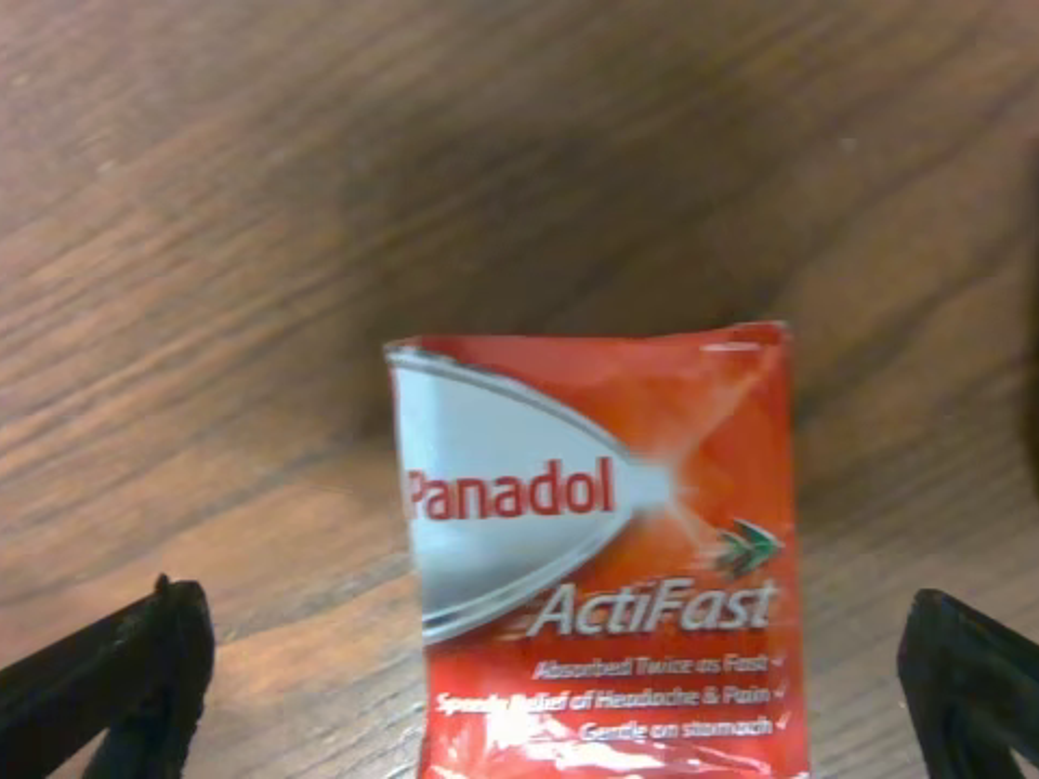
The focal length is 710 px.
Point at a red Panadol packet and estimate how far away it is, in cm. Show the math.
Position in the image: (596, 446)
Edges: (418, 567), (792, 548)
Size in pixels = sqrt((792 - 418)**2 + (567 - 548)**2) = 374 px
Real size ~ 6.1 cm
Distance = focal length * real size / size in pixels = 710 * 6.1 / 374 = 11.6 cm
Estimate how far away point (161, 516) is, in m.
0.161
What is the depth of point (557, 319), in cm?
15.5
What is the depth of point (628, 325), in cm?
15.3
